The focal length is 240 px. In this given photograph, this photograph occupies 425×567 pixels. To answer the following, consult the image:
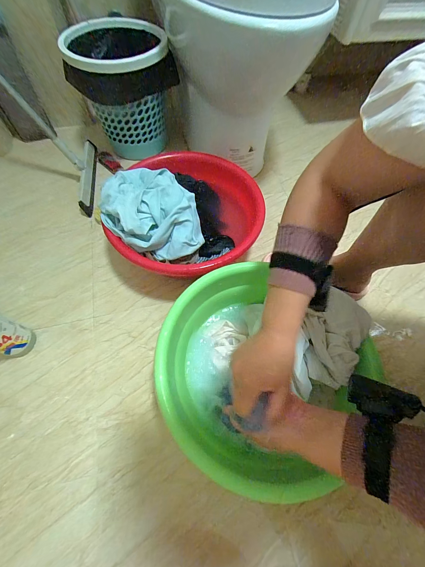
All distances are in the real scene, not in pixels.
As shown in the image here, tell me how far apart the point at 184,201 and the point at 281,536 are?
624 mm

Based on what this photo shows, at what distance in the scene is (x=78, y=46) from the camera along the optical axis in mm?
648

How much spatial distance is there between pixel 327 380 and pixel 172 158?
0.607 meters

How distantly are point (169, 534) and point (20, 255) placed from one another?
26.90 inches

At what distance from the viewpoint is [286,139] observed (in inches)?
33.85

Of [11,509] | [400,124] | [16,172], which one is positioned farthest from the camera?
[16,172]

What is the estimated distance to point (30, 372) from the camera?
49.7 centimetres

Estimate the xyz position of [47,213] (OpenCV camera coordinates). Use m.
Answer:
(-0.466, -0.197, 0.686)

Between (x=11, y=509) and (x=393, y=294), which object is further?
(x=393, y=294)

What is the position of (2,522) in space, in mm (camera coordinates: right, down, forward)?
(-339, 385, 392)

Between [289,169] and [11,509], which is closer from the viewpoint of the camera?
[11,509]

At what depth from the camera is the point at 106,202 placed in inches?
19.46

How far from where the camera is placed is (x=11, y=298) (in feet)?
1.890

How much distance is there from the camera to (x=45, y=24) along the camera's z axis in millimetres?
660

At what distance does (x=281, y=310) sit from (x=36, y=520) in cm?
52.1

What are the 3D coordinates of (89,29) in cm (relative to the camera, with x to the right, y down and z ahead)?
(-32.5, -67.0, 64.3)

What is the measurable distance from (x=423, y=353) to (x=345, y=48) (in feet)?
2.687

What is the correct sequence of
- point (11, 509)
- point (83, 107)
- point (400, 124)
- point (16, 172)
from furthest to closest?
point (83, 107), point (16, 172), point (11, 509), point (400, 124)

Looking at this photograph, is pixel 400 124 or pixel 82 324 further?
pixel 82 324

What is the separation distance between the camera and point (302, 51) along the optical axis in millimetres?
485

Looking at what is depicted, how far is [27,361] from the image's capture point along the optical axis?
50.8 centimetres

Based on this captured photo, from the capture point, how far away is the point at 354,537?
16.21 inches

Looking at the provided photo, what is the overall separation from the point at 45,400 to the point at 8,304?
250mm
